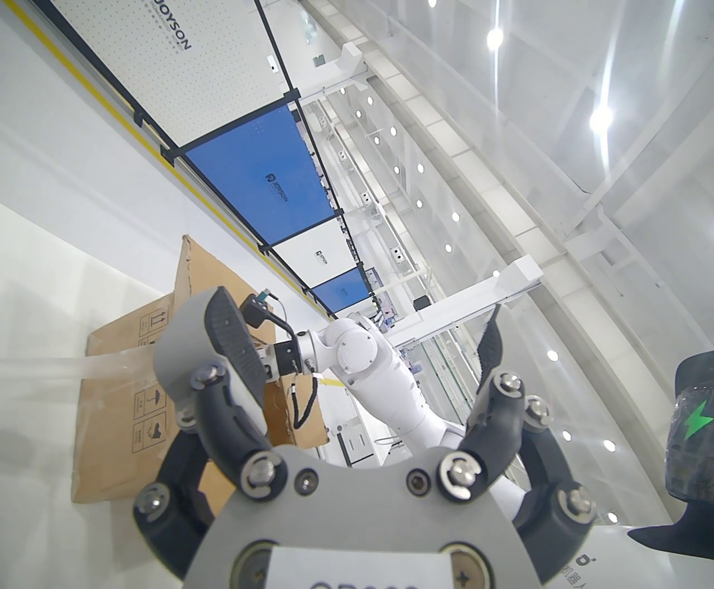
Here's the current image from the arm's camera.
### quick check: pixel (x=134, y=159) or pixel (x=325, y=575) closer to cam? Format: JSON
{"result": "pixel (x=325, y=575)"}

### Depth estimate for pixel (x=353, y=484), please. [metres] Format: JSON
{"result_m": 0.06}

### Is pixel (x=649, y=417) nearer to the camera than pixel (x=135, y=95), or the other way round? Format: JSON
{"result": "pixel (x=135, y=95)"}

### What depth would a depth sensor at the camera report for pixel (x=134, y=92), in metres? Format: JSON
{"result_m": 1.66}

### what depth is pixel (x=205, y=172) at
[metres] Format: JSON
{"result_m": 2.30}

